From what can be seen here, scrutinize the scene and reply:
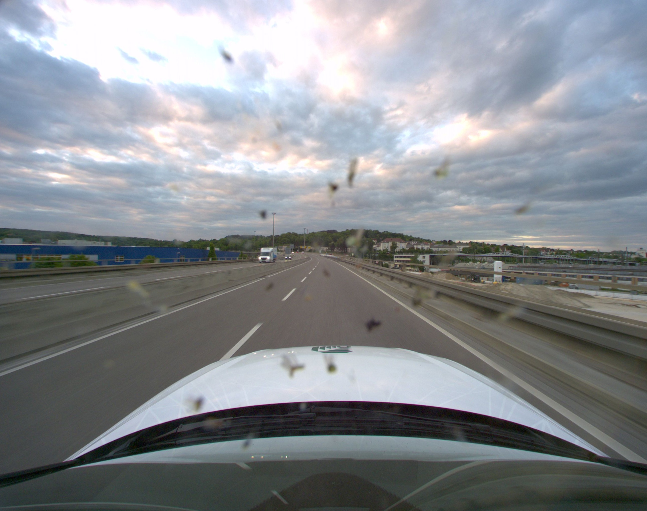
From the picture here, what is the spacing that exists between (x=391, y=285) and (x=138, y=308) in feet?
29.2

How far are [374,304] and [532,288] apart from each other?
64.5 meters

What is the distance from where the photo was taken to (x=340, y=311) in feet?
21.7

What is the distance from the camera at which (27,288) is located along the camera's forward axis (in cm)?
1115

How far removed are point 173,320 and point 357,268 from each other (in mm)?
20089

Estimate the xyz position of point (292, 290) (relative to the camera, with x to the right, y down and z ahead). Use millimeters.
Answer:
(-1594, 1605, 10860)

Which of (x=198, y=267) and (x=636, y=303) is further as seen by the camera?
(x=636, y=303)

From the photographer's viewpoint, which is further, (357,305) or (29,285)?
(29,285)

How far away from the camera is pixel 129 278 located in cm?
1554

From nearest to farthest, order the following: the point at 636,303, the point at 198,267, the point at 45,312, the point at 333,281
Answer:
the point at 45,312 → the point at 333,281 → the point at 198,267 → the point at 636,303

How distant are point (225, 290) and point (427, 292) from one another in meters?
8.60

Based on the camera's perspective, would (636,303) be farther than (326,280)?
Yes

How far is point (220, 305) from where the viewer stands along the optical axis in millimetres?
7766

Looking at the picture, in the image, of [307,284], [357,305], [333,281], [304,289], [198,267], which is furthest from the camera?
[198,267]

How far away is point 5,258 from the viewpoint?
75.5 meters

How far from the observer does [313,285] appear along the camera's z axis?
41.1 ft

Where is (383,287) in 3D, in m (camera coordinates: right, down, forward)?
(2.58, 1.54, 11.24)

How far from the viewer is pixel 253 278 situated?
16.1 meters

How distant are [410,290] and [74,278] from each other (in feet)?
61.4

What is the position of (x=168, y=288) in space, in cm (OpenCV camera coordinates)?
(-561, 120, 848)

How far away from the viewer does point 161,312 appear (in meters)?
6.88

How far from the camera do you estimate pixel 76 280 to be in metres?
13.8

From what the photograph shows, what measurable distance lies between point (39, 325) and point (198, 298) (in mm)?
4382
